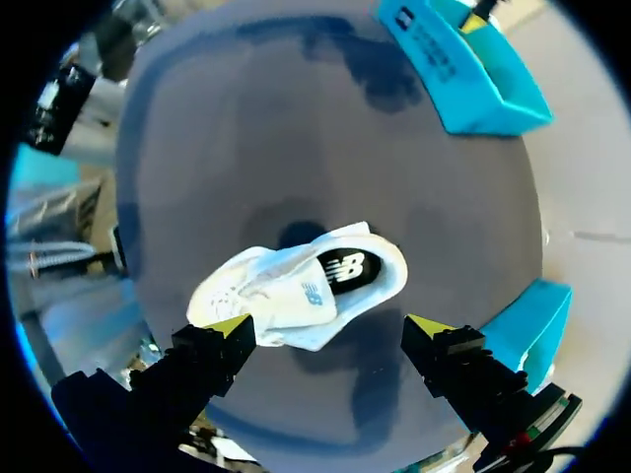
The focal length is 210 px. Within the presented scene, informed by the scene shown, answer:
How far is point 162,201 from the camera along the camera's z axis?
0.25 metres

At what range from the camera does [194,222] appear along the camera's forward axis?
0.26 metres

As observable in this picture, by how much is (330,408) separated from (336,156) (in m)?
0.45

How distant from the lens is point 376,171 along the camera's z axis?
28.8cm

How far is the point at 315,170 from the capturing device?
10.95 inches

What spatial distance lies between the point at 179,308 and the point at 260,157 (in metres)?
0.28

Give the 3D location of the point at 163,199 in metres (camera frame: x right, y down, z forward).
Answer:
(-0.269, -0.069, 0.251)

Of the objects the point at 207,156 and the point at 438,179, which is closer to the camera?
the point at 207,156

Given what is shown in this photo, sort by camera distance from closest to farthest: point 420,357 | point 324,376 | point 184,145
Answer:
point 420,357 → point 184,145 → point 324,376

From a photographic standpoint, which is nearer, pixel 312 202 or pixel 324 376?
pixel 312 202

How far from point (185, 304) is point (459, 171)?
1.710ft

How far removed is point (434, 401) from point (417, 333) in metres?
0.49

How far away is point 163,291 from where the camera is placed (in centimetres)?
26.0

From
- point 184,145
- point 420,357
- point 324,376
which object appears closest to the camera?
point 420,357

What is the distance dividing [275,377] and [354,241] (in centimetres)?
27.7

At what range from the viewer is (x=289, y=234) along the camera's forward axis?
0.921ft

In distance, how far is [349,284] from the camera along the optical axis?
26.0 centimetres

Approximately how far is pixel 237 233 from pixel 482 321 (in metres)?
0.51

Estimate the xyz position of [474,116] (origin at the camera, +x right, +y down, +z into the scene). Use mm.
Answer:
(228, -197, 221)

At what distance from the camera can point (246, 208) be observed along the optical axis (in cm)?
27.1

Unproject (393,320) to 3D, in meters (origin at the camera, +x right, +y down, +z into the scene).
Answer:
(0.105, 0.128, 0.311)

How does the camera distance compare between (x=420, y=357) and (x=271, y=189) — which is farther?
(x=271, y=189)

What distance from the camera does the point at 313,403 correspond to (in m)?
0.31
